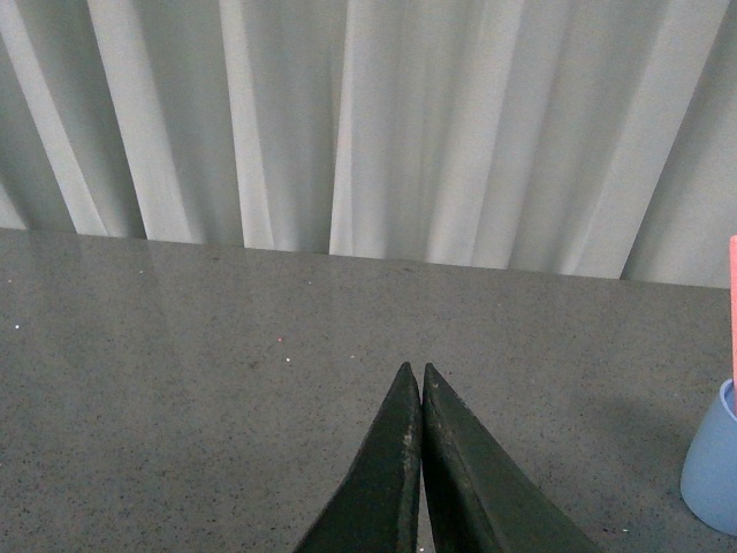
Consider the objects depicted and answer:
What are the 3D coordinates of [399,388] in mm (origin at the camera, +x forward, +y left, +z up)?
(87, -6, -20)

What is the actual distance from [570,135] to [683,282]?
0.926 ft

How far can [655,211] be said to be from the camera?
61.2 cm

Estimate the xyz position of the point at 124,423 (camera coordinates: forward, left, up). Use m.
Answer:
(0.411, 0.219, -0.126)

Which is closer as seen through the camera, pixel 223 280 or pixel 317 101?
pixel 317 101

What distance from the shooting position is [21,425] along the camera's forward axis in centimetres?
40.7

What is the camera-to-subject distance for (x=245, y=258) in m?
0.686

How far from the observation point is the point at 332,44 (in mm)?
540

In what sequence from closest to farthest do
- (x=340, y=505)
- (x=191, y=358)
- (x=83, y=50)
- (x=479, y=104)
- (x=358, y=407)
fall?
1. (x=340, y=505)
2. (x=358, y=407)
3. (x=191, y=358)
4. (x=479, y=104)
5. (x=83, y=50)

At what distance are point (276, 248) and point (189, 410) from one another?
314 millimetres

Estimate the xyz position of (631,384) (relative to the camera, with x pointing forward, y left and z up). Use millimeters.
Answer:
(471, -272, -104)

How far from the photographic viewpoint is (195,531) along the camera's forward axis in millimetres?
328

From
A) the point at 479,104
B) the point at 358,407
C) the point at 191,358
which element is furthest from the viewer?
the point at 479,104

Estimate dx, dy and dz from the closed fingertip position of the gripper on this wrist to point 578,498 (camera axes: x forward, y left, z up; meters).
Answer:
(0.258, -0.157, -0.148)

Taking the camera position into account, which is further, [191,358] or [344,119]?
[344,119]

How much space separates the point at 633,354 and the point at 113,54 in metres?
0.692

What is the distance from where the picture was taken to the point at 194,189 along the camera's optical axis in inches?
25.59

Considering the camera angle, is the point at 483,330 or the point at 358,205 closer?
the point at 483,330

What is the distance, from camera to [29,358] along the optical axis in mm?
484

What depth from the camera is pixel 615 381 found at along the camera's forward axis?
47.4 cm

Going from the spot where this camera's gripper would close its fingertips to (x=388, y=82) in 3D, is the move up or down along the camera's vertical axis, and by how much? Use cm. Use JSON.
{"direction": "up", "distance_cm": 25.7}

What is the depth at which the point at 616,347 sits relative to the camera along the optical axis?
1.714 feet

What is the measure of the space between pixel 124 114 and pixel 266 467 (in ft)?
1.560

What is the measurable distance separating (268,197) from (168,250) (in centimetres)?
20.2

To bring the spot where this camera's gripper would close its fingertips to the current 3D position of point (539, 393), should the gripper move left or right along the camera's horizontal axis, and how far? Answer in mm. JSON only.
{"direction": "right", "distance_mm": 162}

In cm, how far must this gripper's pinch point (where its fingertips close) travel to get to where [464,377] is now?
39.0

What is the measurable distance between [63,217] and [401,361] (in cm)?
60.4
